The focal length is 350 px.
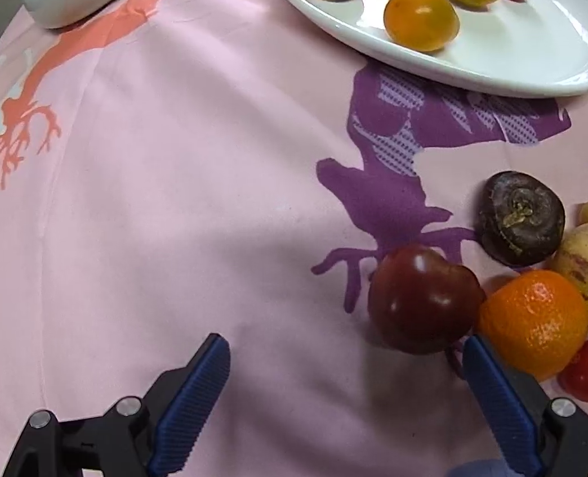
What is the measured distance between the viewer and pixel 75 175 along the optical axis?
17.2 centimetres

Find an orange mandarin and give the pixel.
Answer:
(534, 322)

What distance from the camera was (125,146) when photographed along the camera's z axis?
0.570 ft

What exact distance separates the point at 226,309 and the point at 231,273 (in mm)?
15

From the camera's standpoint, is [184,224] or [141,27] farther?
[141,27]

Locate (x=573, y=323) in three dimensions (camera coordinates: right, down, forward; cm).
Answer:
(9.5, 3.0, 8.8)

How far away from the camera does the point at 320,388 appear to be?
0.13 meters

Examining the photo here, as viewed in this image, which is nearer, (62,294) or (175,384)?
(175,384)

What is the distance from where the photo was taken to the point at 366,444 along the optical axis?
0.12 meters

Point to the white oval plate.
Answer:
[542, 50]

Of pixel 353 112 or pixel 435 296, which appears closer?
pixel 435 296

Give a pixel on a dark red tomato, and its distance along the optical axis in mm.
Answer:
(422, 300), 106 mm

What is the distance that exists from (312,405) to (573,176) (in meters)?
0.18

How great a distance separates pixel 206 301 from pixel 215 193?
0.163ft

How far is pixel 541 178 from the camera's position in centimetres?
14.3

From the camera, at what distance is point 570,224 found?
0.14 m

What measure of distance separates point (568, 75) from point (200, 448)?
0.30m

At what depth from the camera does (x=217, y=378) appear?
10.8 centimetres

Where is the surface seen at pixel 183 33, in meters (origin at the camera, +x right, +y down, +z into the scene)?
(-0.079, -0.137, 0.197)

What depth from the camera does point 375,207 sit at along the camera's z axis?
148mm

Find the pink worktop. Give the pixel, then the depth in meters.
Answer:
(176, 201), 0.160 meters
